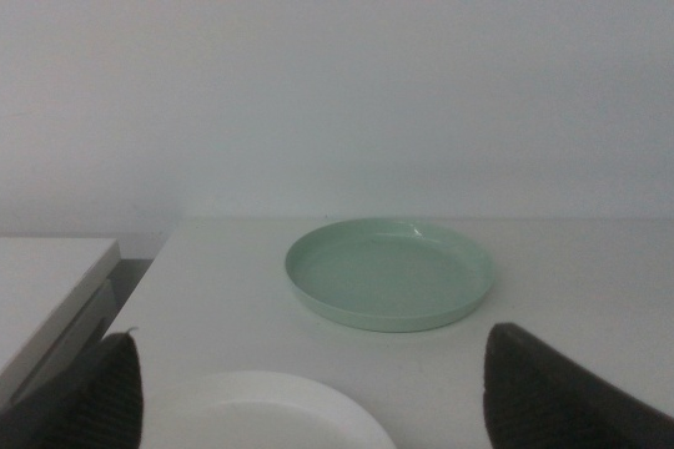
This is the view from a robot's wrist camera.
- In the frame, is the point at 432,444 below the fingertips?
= yes
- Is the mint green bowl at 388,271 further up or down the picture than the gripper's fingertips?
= up
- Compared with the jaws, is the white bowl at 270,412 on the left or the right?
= left
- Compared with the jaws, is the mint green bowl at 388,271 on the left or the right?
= right
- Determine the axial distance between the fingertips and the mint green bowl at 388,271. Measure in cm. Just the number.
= 39.8
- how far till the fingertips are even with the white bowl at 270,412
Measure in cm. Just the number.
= 20.8
